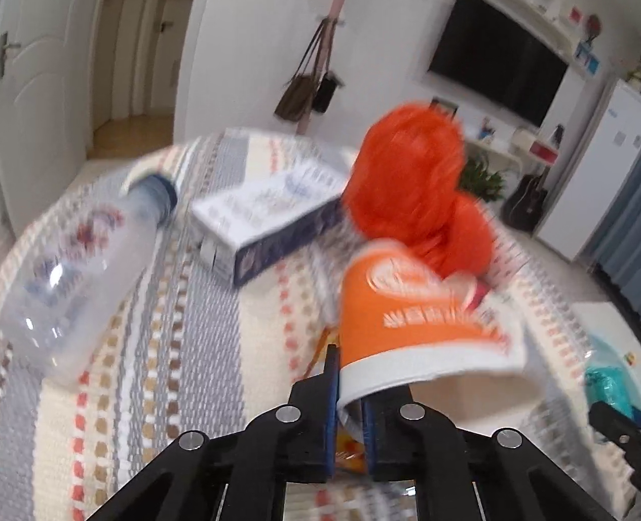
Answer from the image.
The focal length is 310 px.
Depth-wise, which is further back, the white-blue box at (271, 214) or the point at (358, 335)?
the white-blue box at (271, 214)
Find the depth of the plastic bottle at (83, 265).
roughly 0.130 m
Of the orange paper cup at (418, 310) and the point at (273, 126), is the latter farther from the camera?
yep
Depth check: is the point at (340, 395) in front of the point at (527, 76) from the camera's point of view?
yep
